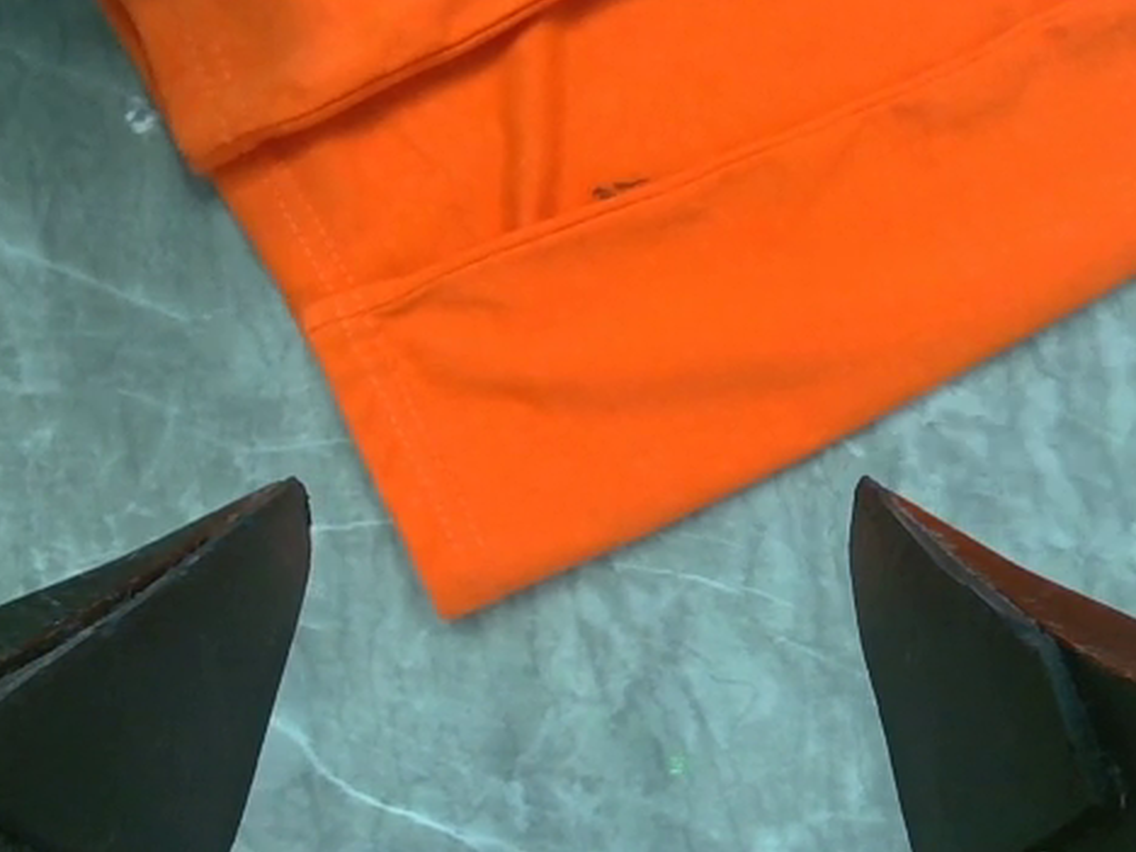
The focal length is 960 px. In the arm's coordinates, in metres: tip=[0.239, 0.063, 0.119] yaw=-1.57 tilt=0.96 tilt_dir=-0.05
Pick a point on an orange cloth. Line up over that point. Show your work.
Orange cloth: at (644, 142)
Spot straight below the gripper: (560, 491)
Error right in the image ≈ 0.023 m
Error up in the image ≈ 0.097 m
Image right, in the arm's axes = (cos(yaw), sin(yaw)) = (cos(-1.57), sin(-1.57)) = (0.001, -1.000)
Image up, in the arm's axes = (-sin(yaw), cos(yaw)) = (1.000, 0.001)
Move = error right × image right + error up × image up = 0.023 × (0.001, -1.000) + 0.097 × (1.000, 0.001) = (0.097, -0.023) m
Target = tip + move = (0.239, 0.063) + (0.097, -0.023) = (0.336, 0.040) m
Distance to move = √(0.097² + (-0.023)²) = 0.100 m
Lined up already (within 0.02 m)? 0.100 ≥ 0.02, so no
